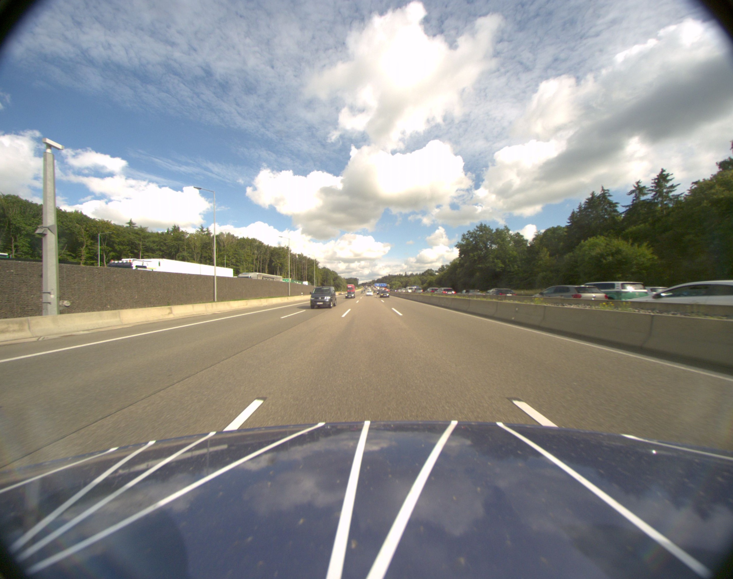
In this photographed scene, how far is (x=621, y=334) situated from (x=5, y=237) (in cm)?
14030

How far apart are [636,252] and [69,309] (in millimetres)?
53837

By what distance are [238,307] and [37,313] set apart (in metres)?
12.8

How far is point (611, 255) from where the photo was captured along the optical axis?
35.9 metres

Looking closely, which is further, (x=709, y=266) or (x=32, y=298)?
(x=709, y=266)

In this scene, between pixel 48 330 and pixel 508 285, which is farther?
pixel 508 285

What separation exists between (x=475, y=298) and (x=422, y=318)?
4551 millimetres

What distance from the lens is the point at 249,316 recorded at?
18.0 m

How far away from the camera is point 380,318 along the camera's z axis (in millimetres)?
14828

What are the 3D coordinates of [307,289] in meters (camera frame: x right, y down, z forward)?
(-16.22, -0.72, 69.17)

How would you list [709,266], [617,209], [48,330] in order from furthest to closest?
[617,209], [709,266], [48,330]

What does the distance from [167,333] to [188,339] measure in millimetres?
2580

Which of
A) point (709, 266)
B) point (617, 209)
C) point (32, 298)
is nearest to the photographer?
point (32, 298)

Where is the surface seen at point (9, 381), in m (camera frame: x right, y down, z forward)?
(-7.37, 1.83, 5.28)

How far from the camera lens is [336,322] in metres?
13.5

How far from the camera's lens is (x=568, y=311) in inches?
326

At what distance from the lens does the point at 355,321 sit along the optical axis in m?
13.8

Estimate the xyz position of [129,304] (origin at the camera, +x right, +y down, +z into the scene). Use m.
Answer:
(-16.59, 0.83, 17.92)

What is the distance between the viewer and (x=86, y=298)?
1522 centimetres

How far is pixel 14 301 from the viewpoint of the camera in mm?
12176

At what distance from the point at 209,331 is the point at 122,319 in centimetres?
609

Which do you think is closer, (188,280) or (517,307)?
(517,307)

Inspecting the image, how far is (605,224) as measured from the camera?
65186 mm
